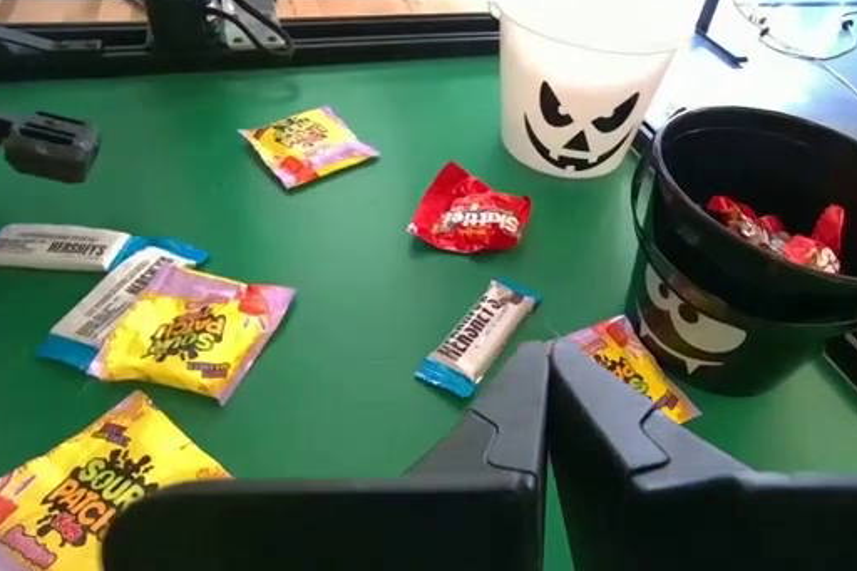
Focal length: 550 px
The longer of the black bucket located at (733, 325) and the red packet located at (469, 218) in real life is the black bucket.
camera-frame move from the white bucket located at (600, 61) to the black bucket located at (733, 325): 5 cm to the right, 17 cm down and 10 cm back
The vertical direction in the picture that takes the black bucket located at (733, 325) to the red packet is up.
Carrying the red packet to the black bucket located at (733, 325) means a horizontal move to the right in the frame.
